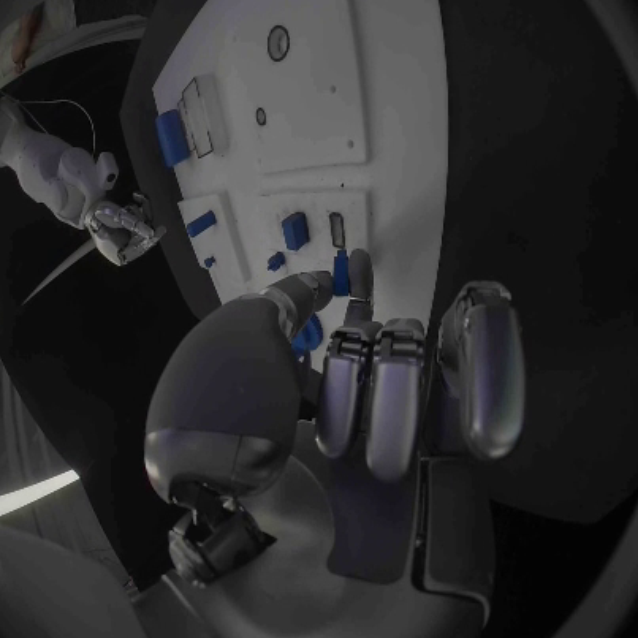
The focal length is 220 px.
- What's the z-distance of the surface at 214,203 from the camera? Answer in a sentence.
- The estimated depth of the surface at 214,203 from the camera is 220 millimetres.
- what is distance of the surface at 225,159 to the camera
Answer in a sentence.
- The surface at 225,159 has a depth from the camera of 190 millimetres.
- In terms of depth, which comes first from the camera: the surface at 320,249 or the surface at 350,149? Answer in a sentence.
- When the surface at 320,249 and the surface at 350,149 are compared by distance to the camera, the closer is the surface at 350,149.
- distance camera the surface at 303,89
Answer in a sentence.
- In this image, the depth of the surface at 303,89 is roughly 106 millimetres.
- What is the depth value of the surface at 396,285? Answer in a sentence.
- The camera is separated from the surface at 396,285 by 156 millimetres.
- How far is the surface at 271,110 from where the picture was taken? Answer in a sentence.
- In camera coordinates, the surface at 271,110 has a depth of 126 millimetres.
